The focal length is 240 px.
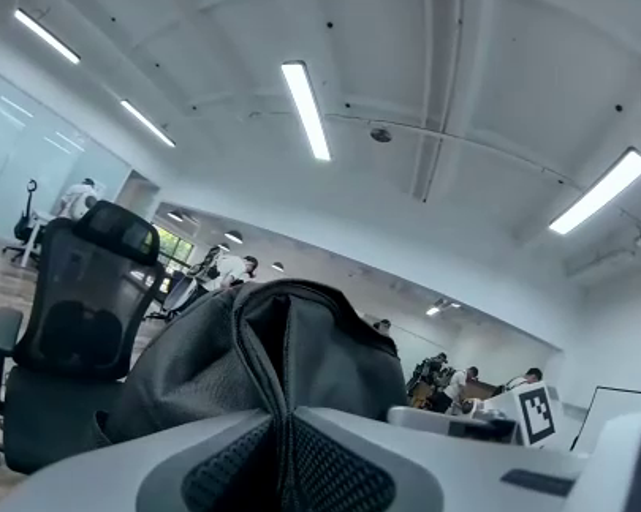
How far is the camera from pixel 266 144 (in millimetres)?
4240

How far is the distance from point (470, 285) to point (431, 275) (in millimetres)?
571

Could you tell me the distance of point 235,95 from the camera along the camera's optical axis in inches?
135.67

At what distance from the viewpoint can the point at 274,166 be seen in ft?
14.149

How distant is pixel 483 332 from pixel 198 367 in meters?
6.452

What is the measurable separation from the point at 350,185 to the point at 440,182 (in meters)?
1.363

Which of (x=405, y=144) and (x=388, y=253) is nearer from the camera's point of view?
(x=405, y=144)

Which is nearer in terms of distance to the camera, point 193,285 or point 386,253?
point 193,285

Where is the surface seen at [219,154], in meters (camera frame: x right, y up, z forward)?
(-2.095, 2.270, 4.744)

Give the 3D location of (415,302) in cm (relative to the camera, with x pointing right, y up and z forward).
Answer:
(229.4, -106.7, 559.8)

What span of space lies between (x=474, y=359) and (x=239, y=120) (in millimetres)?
6899

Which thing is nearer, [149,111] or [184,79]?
[184,79]

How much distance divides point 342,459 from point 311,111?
2.580 metres

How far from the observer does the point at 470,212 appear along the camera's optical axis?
3.423 meters

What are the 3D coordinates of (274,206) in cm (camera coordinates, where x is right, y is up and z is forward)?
(-78.0, 88.3, 411.8)

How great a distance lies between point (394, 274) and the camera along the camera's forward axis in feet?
11.099

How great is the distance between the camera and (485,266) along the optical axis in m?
3.166

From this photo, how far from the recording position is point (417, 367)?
504.9cm

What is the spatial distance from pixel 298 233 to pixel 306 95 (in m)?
2.171

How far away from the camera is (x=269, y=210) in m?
4.117

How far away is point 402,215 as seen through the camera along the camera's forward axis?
3.620 meters

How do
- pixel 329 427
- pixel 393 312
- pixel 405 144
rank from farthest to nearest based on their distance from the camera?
pixel 393 312 → pixel 405 144 → pixel 329 427

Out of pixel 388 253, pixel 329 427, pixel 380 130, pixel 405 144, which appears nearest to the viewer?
pixel 329 427
